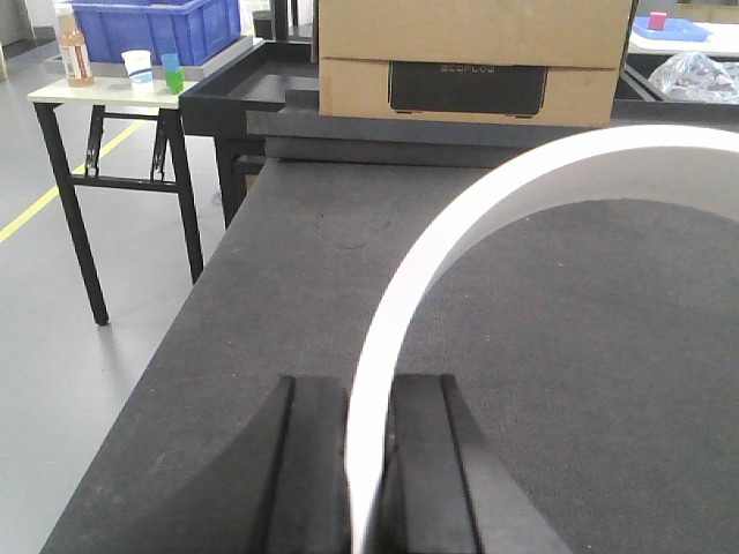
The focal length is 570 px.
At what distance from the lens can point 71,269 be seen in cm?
230.0

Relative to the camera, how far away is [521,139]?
0.973 meters

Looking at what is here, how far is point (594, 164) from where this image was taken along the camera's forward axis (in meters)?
0.126

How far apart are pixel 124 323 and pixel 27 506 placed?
2.360 ft

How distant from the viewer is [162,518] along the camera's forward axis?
2.72 inches

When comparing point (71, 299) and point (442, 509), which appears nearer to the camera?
point (442, 509)

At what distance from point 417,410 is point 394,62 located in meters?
0.935

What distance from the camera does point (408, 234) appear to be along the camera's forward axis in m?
0.792

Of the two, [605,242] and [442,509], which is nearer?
[442,509]

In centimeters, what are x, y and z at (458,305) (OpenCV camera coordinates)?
(11.6, 6.3, 64.8)

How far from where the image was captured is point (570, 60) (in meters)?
0.936

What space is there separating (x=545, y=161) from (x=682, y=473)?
0.443 m

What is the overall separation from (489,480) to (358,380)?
28mm

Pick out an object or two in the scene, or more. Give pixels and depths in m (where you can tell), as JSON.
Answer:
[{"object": "folding side table", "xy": [105, 104]}, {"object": "blue bin", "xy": [151, 25], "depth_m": 1.673}, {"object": "cardboard box", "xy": [473, 59], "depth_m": 0.945}]

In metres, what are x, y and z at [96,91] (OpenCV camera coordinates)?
(-0.717, -0.436, 1.582)

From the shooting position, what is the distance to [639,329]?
2.018 feet

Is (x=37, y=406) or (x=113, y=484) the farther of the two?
(x=37, y=406)

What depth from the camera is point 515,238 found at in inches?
30.93
